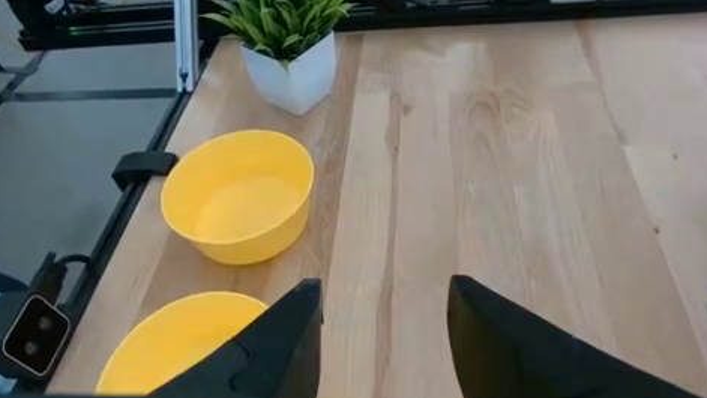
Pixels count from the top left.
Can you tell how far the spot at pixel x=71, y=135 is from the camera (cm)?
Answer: Around 189.3 centimeters.
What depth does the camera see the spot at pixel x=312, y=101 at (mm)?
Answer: Roughly 490 millimeters from the viewpoint.
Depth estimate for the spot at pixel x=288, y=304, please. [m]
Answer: That's 0.089 meters.
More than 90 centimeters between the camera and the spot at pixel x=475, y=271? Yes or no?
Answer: No.
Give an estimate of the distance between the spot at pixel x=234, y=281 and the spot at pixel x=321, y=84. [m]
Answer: Approximately 0.222 meters.
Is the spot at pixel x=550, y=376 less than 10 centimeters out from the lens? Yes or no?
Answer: Yes.
